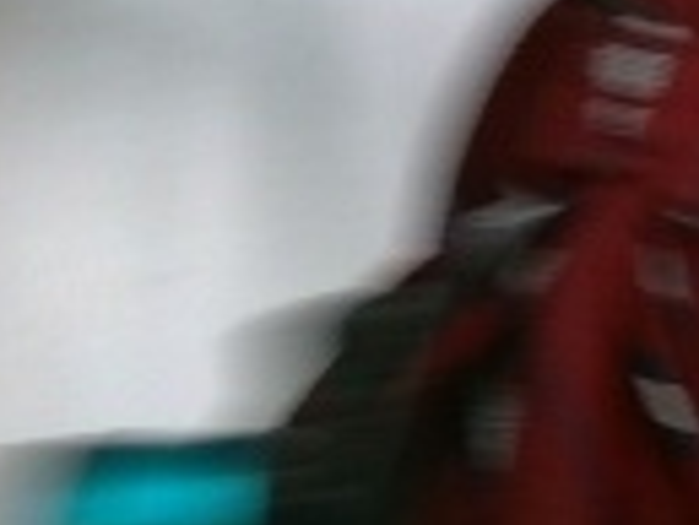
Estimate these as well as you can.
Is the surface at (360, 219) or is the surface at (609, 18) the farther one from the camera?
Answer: Farther: the surface at (360, 219)
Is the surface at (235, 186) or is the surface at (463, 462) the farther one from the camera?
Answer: Farther: the surface at (235, 186)
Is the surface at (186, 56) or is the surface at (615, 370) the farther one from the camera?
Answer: Farther: the surface at (186, 56)
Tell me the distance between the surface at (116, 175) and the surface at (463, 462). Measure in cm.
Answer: Just about 20.9cm.
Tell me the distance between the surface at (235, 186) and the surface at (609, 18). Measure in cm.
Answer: ~18.2cm
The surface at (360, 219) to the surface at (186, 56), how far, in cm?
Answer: Approximately 7.4cm.
